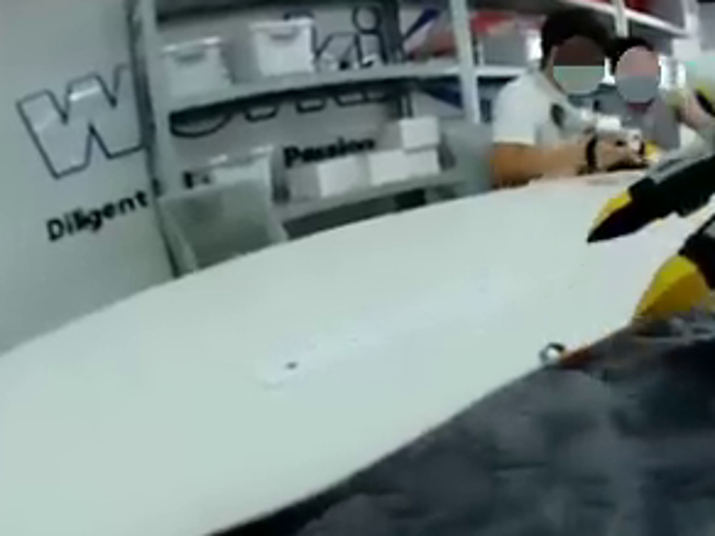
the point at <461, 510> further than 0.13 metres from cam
yes
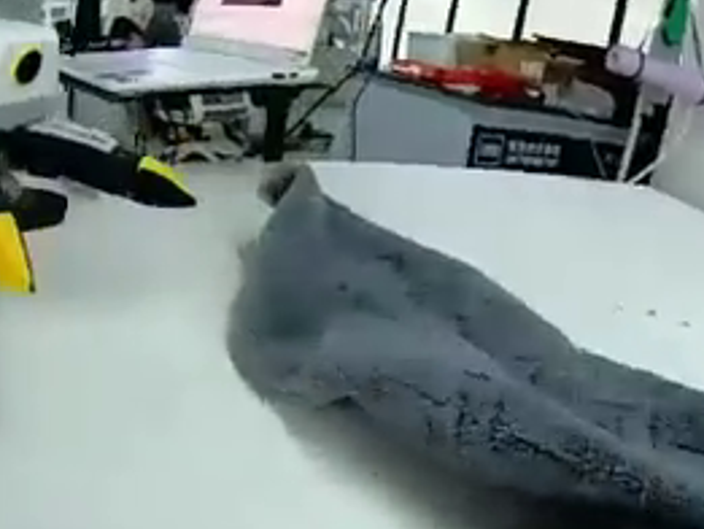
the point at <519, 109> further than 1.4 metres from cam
yes
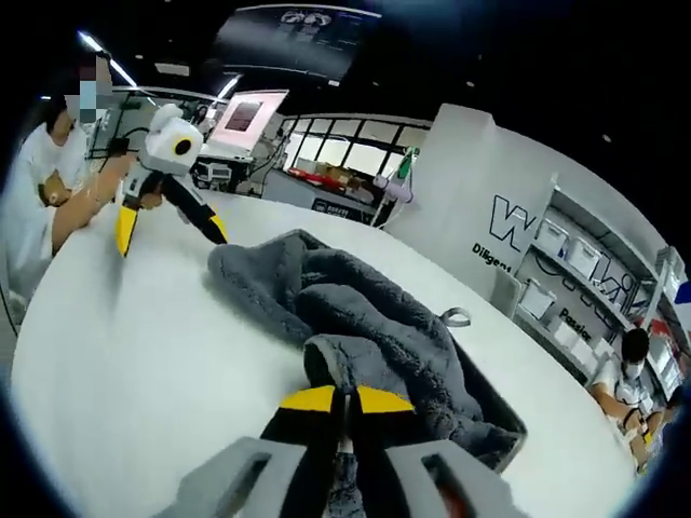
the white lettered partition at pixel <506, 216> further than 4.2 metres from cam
no
